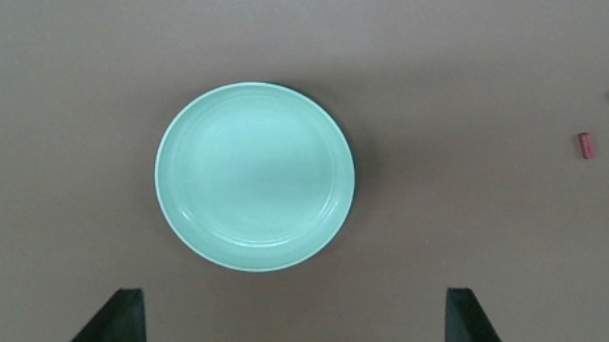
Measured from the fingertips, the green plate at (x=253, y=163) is three hundred sixty-four millimetres away.
